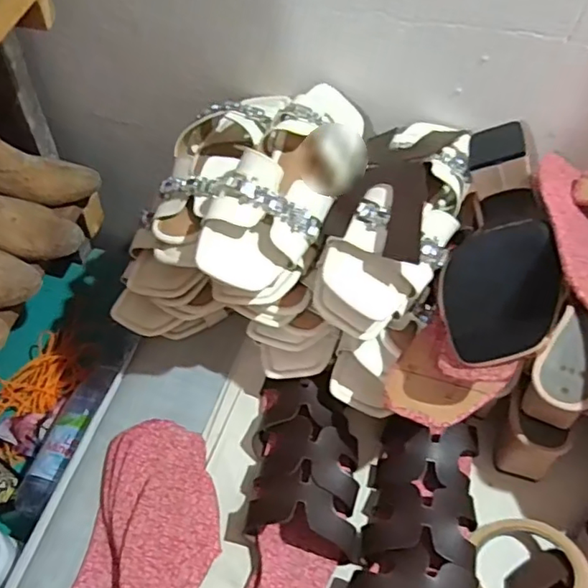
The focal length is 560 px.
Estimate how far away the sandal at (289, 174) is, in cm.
51.9
